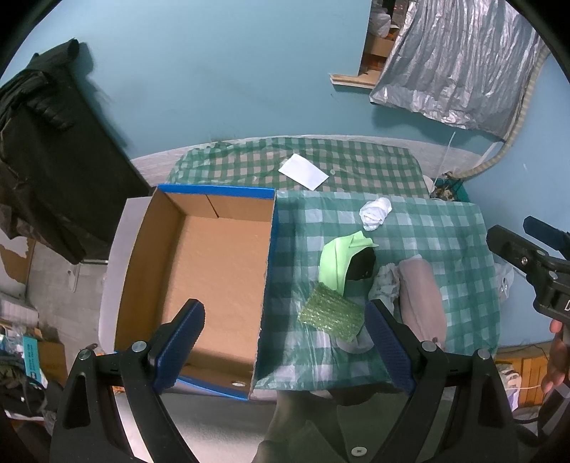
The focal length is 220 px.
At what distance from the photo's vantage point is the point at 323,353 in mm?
338

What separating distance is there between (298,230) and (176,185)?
0.813ft

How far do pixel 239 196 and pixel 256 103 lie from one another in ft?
2.010

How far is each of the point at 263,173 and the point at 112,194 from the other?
747mm

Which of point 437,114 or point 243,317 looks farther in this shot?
point 437,114

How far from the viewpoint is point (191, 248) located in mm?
418

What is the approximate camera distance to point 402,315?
0.335 m

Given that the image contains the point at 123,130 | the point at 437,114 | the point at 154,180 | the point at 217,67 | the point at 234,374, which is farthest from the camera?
the point at 154,180

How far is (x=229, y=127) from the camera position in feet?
2.803

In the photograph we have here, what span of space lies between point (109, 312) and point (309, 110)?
0.967m

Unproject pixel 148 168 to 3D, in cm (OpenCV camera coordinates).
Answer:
(-75.8, -40.2, 100.8)

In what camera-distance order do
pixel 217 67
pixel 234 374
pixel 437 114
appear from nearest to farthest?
pixel 234 374
pixel 217 67
pixel 437 114

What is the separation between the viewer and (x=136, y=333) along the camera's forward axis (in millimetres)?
295

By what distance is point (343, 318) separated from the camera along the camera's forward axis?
0.334 meters

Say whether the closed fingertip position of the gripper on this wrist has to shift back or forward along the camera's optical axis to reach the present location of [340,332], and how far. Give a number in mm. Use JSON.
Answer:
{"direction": "forward", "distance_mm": 187}

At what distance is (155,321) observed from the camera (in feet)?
1.165

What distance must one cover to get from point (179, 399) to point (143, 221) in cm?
88.6

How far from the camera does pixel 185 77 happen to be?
579mm

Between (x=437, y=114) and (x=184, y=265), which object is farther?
(x=437, y=114)

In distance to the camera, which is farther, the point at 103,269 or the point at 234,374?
the point at 103,269

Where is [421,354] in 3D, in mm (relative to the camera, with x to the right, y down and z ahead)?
(53, 44, 63)

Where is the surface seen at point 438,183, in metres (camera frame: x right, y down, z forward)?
(1.061, -0.390, 1.192)

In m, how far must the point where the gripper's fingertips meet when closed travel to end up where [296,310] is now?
0.257

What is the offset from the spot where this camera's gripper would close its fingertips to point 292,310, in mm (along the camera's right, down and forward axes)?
(15, 89, 241)

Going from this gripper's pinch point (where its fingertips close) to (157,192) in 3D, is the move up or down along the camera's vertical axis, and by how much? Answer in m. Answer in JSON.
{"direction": "up", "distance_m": 0.123}

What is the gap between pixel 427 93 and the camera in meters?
0.591

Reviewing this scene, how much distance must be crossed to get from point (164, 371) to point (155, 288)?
1.206 feet
